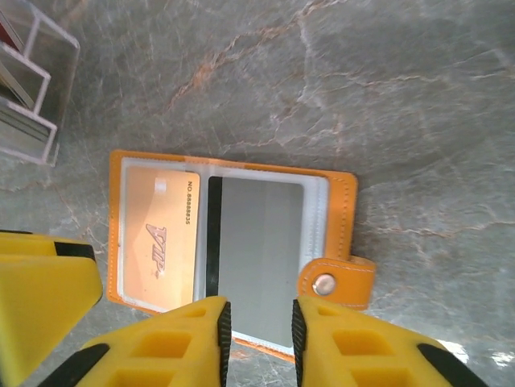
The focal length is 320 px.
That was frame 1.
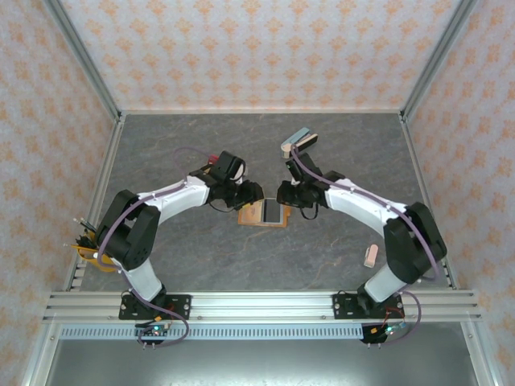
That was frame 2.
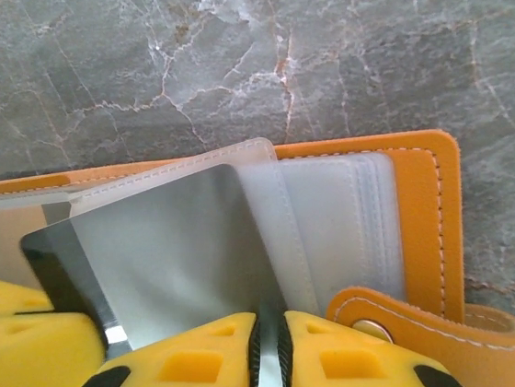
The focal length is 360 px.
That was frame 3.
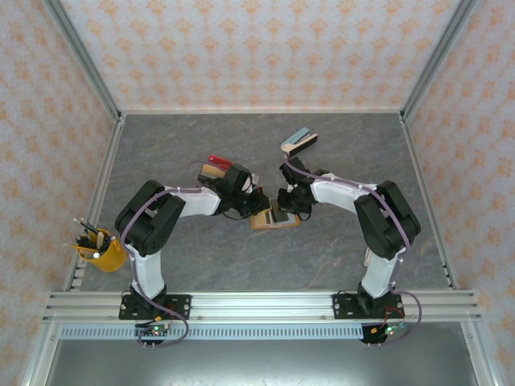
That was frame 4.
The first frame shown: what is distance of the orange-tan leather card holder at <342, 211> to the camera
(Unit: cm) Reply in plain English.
Roughly 14.9 cm from the viewpoint.
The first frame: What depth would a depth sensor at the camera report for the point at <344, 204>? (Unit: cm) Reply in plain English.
Roughly 14.8 cm from the viewpoint.
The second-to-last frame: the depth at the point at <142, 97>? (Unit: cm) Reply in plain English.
9.6 cm or so.
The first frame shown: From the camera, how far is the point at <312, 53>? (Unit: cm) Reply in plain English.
I'd estimate 15.7 cm.
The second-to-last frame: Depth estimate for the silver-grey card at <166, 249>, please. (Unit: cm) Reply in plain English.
Somewhere near 8.8 cm.
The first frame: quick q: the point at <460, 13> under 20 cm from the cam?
Yes.
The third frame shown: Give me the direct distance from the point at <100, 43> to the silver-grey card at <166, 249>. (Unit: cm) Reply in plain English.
Around 5.7 cm, point to point.
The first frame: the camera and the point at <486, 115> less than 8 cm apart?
No.
